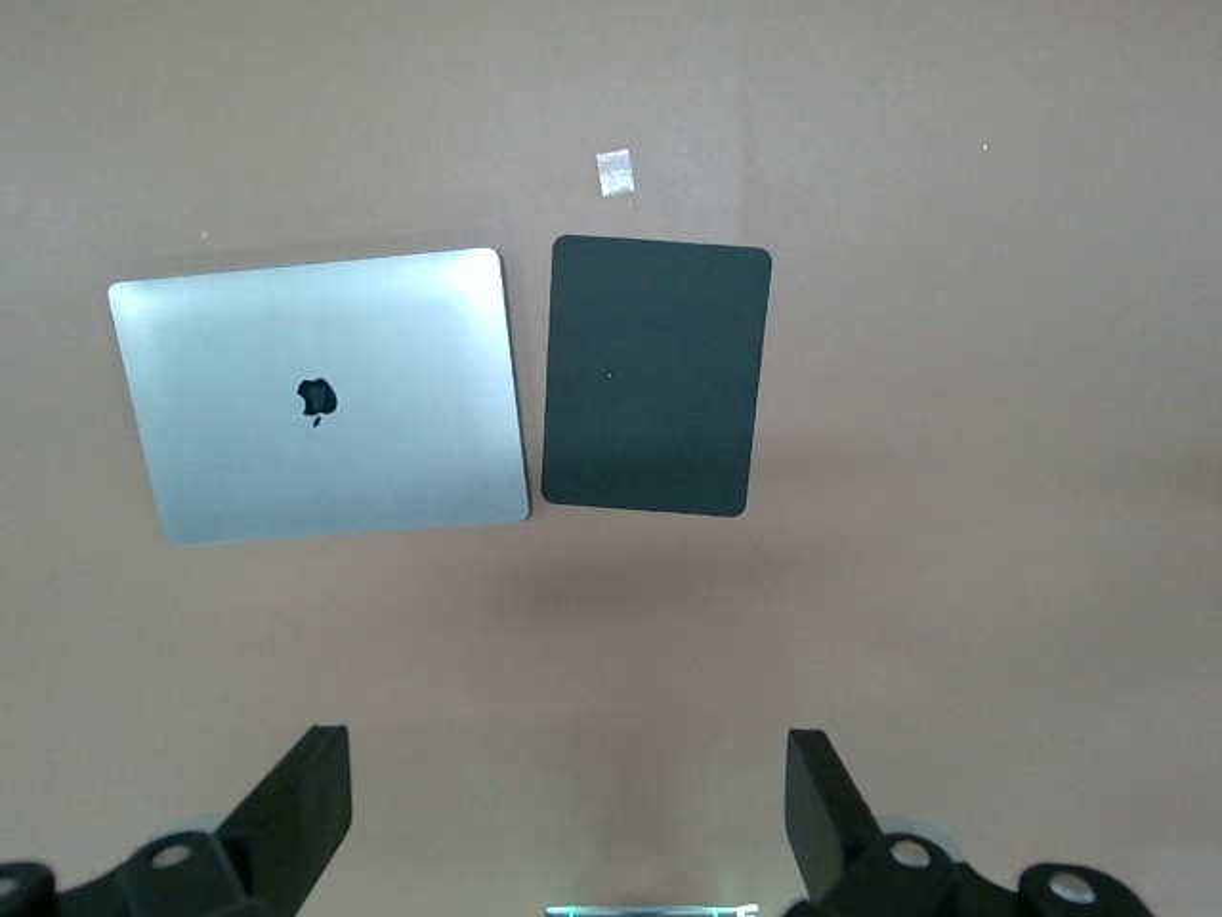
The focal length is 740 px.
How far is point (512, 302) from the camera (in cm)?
55.8
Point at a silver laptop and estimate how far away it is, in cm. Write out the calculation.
Position in the image: (316, 400)
Endpoints: (136, 418), (514, 383)
Size in pixels = √((514 − 136)² + (418 − 383)²) = 380 px
Actual size ≈ 30.4 cm
Depth = focal length × actual size ÷ size in pixels = 740 × 30.4 ÷ 380 = 59.2 cm
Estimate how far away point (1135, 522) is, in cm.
57.9
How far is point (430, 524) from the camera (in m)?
0.591
